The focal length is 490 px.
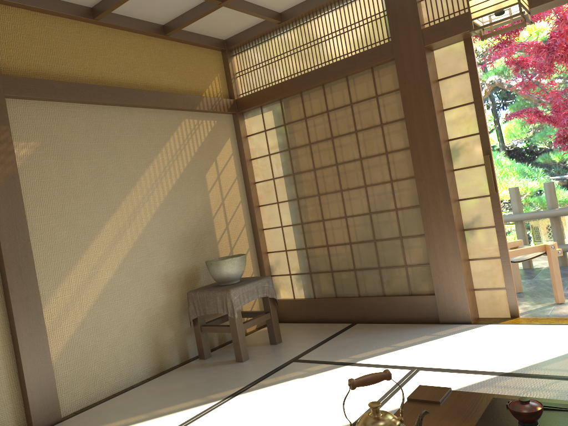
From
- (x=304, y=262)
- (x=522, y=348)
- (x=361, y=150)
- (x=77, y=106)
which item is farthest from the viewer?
(x=304, y=262)

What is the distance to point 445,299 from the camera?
4004 millimetres

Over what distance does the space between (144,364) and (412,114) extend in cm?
296

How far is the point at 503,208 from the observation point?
934 cm

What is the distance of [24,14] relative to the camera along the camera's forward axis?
356 cm

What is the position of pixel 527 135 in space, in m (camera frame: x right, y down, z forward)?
(4.50, -1.44, 9.10)

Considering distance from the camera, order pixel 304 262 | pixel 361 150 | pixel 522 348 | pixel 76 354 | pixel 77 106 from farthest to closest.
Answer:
pixel 304 262
pixel 361 150
pixel 77 106
pixel 76 354
pixel 522 348

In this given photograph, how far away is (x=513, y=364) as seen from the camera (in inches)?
115

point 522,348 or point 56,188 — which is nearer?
point 522,348

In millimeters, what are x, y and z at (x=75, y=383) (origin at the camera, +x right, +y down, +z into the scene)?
(-1479, 1207, 3492)

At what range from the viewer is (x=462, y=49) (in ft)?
12.8

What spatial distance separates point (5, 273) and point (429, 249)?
123 inches

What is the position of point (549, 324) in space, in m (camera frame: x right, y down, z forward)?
(1.91, 0.80, 3.54)

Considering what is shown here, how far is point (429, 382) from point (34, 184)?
292cm

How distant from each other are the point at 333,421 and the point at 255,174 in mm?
3063

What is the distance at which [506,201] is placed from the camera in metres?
9.32

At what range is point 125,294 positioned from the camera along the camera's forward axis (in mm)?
3900

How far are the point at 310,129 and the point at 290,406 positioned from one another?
8.80ft

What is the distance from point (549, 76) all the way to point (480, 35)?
5261 mm

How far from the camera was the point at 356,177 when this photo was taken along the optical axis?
4.47m

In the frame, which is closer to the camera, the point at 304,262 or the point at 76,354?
the point at 76,354

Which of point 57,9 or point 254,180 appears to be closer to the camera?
point 57,9

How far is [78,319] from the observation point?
3.57 meters
